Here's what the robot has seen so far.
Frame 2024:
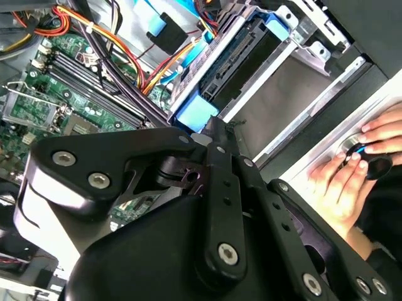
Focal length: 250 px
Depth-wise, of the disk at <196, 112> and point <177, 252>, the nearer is point <177, 252>.
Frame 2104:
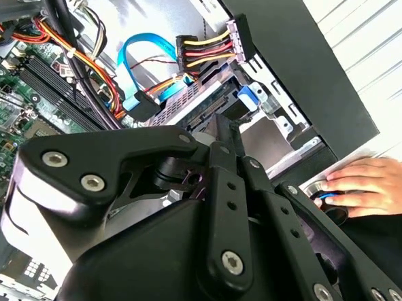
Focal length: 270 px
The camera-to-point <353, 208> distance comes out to 427 mm.
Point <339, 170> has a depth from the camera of 422 mm.
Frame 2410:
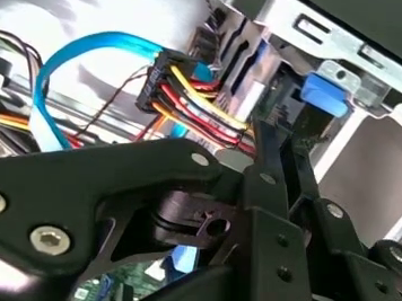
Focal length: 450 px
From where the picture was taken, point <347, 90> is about 162 mm away.
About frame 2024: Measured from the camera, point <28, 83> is 312 mm away.
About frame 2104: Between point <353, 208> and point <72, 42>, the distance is 446 mm.
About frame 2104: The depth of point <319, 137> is 202 mm.
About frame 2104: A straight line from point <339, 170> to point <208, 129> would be 345 mm long.
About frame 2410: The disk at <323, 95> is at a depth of 158 mm.
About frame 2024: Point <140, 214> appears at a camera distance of 441 mm.
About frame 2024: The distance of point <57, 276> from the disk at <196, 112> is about 283 mm.
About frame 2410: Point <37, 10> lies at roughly 297 mm from the camera.
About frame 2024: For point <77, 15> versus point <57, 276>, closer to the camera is point <77, 15>.
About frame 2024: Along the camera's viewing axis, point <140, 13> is 128 mm out.
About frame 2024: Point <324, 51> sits 174 mm from the camera.
